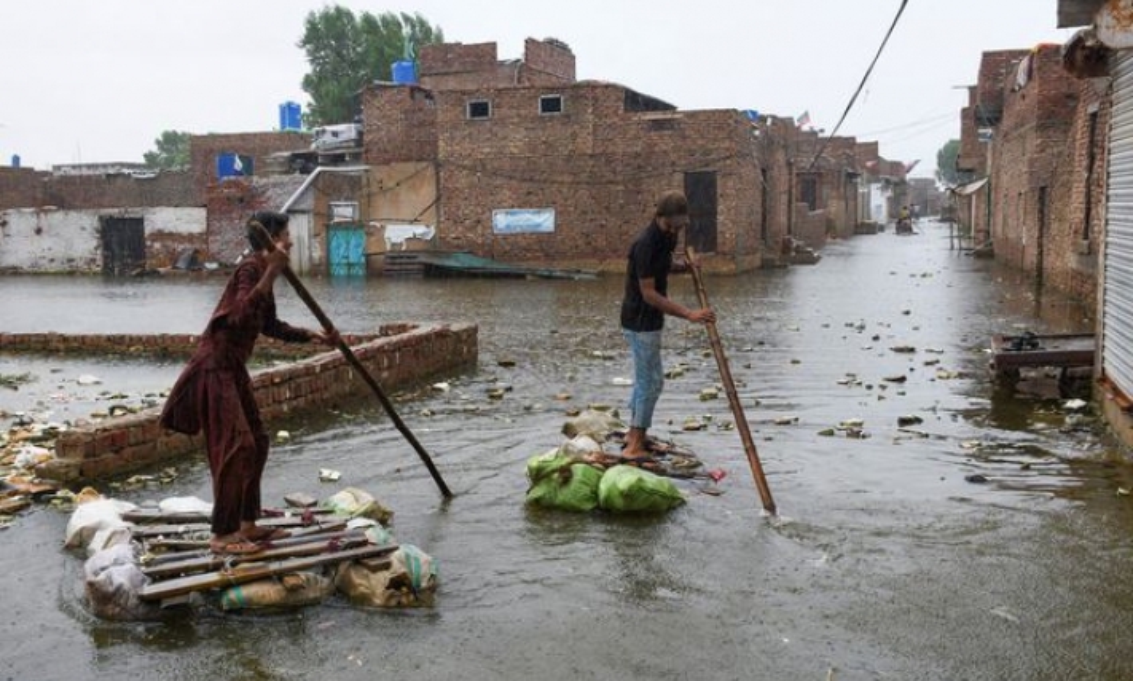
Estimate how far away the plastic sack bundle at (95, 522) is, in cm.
557.4
